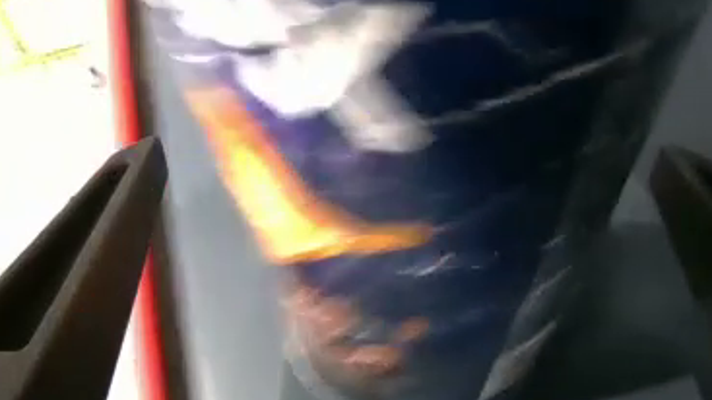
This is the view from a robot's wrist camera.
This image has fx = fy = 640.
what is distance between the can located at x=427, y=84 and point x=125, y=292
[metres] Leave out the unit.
0.062

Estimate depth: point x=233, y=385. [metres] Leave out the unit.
0.178

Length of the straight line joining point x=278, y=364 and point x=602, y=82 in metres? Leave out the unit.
0.133

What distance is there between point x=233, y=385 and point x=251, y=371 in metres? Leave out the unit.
0.006

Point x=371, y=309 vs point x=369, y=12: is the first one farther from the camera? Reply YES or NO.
YES

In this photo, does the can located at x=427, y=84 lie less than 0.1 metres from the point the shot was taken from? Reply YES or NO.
YES

